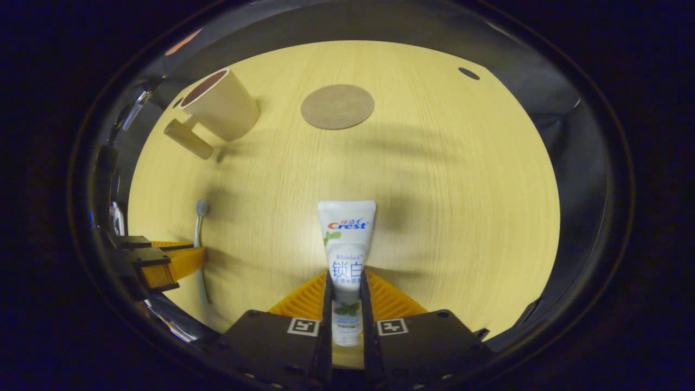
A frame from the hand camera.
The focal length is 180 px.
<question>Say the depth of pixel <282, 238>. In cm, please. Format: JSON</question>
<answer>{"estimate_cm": 15.1}</answer>
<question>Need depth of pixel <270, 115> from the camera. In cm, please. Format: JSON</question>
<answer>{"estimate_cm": 17.7}</answer>
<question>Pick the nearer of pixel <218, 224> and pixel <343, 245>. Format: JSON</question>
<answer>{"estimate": "pixel <343, 245>"}</answer>
